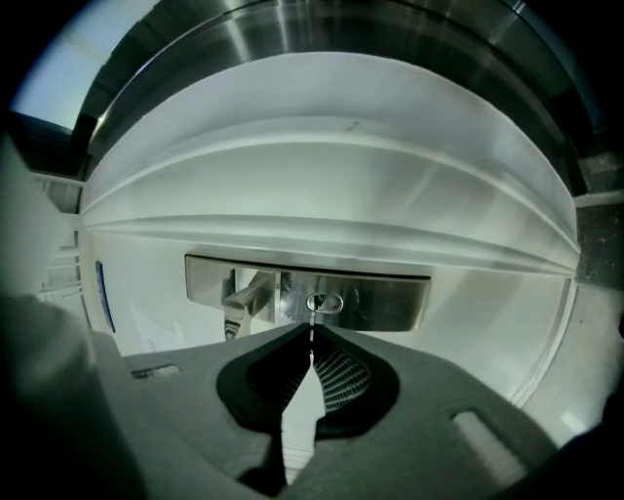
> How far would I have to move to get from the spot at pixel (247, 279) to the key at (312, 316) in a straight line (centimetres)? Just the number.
8.5
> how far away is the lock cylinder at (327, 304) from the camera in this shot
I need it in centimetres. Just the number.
15.1
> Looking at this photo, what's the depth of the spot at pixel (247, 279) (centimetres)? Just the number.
15.8
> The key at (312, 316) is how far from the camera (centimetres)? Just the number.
15.4
